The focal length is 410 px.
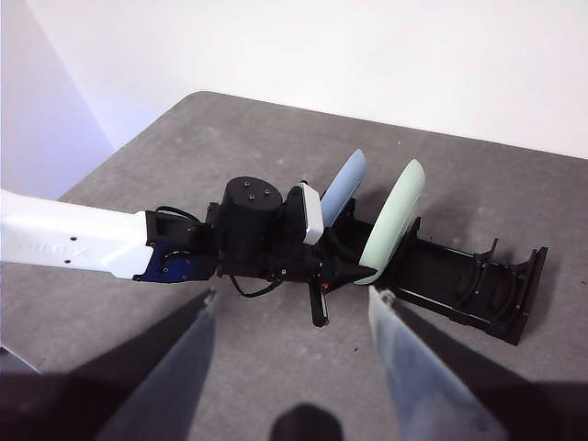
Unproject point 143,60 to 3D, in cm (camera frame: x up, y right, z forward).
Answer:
(46.5, -46.0, 121.6)

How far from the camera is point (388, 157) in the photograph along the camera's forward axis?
86.4 centimetres

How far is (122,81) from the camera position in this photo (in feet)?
4.379

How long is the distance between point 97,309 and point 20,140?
102.2cm

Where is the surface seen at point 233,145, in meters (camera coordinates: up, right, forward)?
(0.174, -0.159, 0.977)

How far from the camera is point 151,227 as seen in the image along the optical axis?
41.0cm

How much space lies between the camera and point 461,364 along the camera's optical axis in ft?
0.285

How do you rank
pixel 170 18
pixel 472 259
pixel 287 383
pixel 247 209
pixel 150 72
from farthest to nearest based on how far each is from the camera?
pixel 150 72
pixel 170 18
pixel 472 259
pixel 287 383
pixel 247 209

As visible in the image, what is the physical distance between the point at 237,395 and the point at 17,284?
50.3cm

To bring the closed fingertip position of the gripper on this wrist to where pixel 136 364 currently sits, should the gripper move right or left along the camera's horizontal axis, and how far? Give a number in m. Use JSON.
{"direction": "left", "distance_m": 0.034}

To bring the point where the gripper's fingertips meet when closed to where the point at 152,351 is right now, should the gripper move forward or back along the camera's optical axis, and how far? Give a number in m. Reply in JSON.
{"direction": "back", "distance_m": 0.035}

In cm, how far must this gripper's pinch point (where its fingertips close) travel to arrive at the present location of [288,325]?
53.2

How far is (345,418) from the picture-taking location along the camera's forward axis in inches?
21.08

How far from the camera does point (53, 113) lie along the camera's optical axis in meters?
1.455

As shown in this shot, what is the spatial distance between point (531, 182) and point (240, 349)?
58.8cm

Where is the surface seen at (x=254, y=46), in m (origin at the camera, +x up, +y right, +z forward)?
(0.409, -0.112, 0.983)

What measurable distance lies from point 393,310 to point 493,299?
554 millimetres

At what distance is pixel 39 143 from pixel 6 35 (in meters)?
0.363

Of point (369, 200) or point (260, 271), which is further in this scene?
point (369, 200)

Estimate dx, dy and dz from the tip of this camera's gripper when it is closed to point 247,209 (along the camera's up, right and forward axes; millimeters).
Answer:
(40, -54, 281)

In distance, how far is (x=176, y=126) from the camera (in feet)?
3.520

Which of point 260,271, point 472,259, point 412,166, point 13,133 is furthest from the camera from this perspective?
point 13,133

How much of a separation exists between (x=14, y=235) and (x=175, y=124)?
2.537ft

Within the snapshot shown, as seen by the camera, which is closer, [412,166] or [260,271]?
[260,271]

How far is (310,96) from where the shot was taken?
3.304ft

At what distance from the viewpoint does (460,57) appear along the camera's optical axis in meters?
0.764

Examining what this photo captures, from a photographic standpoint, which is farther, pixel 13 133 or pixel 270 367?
pixel 13 133
